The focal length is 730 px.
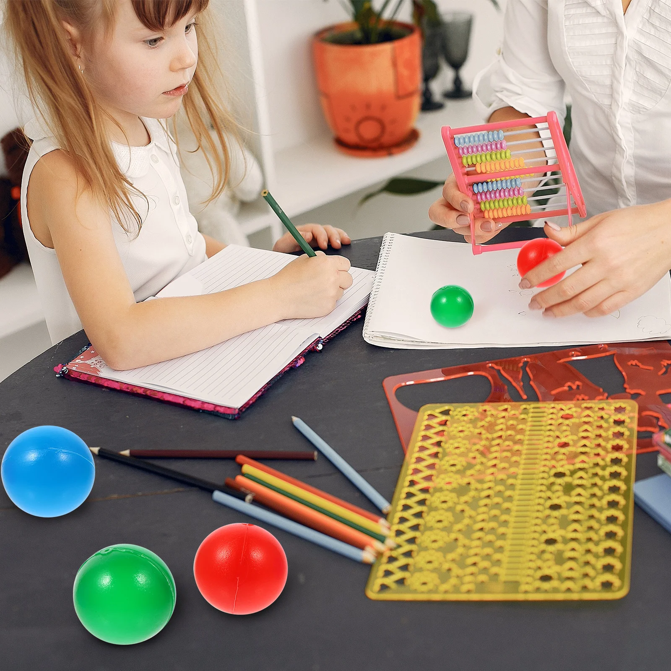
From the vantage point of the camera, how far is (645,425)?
0.73 metres

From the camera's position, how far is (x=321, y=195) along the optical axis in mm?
2031

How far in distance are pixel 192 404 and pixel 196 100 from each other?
2.08ft

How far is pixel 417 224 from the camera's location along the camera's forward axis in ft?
8.87

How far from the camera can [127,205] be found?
1.05 metres

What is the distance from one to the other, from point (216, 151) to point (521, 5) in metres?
0.56

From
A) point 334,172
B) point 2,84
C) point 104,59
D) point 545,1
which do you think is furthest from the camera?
point 334,172

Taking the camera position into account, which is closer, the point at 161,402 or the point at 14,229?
the point at 161,402

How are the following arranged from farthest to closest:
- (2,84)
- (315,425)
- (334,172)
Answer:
(334,172), (2,84), (315,425)

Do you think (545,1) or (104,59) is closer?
(104,59)

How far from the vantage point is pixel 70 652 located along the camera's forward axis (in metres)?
0.58

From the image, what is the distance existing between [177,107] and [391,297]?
1.36ft

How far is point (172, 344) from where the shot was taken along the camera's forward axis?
0.91 meters

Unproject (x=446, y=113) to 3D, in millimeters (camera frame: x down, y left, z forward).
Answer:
(-749, -376, 2471)

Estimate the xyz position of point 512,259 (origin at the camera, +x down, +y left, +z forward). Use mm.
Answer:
(-109, -253, 1050)

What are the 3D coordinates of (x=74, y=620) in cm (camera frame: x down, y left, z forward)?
(24, 22, 60)

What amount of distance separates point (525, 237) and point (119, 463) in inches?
27.0

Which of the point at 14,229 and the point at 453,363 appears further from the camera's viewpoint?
the point at 14,229

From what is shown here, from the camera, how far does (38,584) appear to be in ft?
2.10

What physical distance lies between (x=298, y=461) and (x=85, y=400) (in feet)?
0.97

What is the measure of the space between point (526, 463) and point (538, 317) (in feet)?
0.92

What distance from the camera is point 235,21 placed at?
1753 mm

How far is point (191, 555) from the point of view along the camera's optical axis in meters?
0.65
